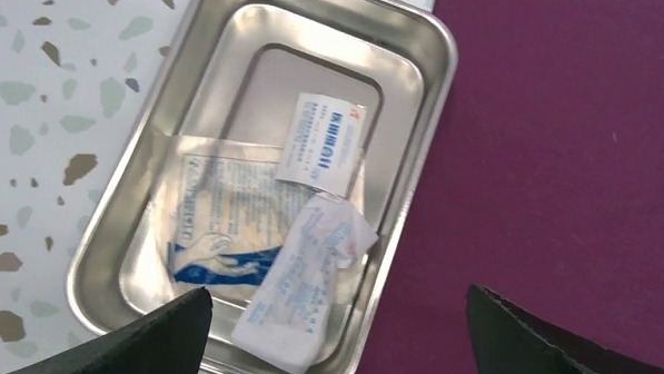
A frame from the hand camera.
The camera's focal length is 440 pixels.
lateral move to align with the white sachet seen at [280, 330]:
4.1 centimeters left
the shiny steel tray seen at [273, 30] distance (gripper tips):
22.3 centimeters
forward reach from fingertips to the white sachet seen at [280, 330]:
4.5 centimeters
